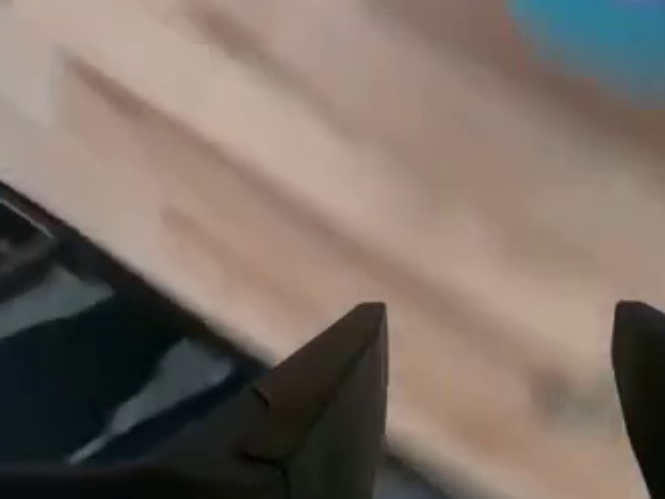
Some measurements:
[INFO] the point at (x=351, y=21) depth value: 25.8 centimetres
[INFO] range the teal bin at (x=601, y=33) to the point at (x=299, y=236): 16.2 centimetres
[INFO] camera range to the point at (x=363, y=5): 25.2 centimetres
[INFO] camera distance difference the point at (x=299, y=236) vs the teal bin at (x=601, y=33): 10.2 centimetres
